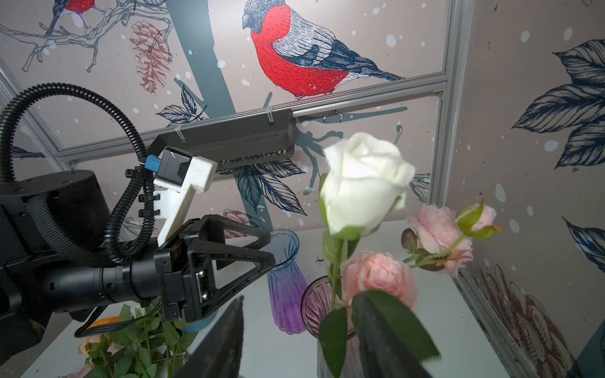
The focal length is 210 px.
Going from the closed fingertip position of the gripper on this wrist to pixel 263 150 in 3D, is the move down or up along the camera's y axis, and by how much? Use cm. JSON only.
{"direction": "up", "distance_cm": 13.1}

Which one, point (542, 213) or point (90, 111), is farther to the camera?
point (90, 111)

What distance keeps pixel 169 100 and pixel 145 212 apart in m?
0.569

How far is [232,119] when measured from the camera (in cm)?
59.3

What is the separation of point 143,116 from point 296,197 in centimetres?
54.3

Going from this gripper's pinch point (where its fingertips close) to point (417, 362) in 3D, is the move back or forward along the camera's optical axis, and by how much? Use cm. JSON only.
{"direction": "back", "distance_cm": 3.4}

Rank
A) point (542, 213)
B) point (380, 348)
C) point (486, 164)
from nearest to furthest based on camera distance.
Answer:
point (380, 348) → point (542, 213) → point (486, 164)

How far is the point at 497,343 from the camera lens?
0.428m

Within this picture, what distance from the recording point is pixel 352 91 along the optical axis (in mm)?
554

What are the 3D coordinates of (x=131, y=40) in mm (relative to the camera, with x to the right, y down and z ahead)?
(-460, -368, 573)

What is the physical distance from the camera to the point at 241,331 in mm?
88

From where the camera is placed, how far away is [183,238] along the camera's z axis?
0.216m

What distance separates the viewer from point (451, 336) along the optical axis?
1.417 ft

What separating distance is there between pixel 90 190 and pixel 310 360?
47.6 centimetres

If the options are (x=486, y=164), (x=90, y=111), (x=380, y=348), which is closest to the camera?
(x=380, y=348)

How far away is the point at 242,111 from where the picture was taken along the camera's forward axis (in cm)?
64.1

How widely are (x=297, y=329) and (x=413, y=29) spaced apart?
0.710 m

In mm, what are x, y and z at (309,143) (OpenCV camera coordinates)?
(25, -124, 669)

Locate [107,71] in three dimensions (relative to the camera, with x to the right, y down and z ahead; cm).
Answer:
(-55.8, -30.9, 61.0)

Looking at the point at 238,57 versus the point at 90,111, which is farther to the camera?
the point at 90,111

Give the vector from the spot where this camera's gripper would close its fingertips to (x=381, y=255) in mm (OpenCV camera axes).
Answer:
(82, 16, 123)

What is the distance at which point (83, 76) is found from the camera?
61.7cm

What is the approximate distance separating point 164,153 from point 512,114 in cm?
53.0

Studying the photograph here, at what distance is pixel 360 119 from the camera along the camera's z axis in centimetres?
62.0

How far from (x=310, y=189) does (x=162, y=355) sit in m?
0.571

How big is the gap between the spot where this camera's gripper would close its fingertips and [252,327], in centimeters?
53.2

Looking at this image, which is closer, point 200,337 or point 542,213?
point 542,213
